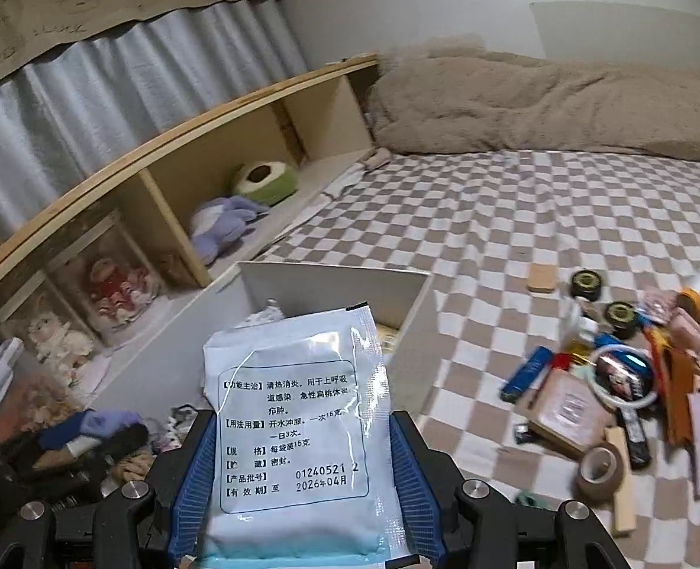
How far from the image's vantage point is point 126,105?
732 mm

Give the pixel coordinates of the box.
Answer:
[360,286]

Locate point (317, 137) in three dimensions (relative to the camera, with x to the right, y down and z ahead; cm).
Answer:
(-9.5, -48.4, 112.8)

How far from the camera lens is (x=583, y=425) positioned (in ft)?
0.831

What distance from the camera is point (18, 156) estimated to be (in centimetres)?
51.6

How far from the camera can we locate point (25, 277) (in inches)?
17.36

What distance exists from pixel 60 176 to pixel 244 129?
537 mm

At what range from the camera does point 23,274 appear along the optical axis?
438 millimetres

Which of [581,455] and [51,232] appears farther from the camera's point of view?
[51,232]

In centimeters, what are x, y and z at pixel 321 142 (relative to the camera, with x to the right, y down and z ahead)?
(-8.2, -46.6, 113.2)

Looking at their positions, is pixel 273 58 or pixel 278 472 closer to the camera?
pixel 278 472

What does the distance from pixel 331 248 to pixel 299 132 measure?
66.3 cm

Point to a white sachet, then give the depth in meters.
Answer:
[300,422], 0.110 meters

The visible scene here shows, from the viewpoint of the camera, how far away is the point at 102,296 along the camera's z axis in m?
0.568

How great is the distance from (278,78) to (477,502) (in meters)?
1.343

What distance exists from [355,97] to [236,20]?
0.524 m

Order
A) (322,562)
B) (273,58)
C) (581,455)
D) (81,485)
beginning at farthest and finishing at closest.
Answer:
(273,58), (581,455), (81,485), (322,562)

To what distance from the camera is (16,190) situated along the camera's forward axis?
0.521 metres

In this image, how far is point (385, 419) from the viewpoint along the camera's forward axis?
11.3 centimetres
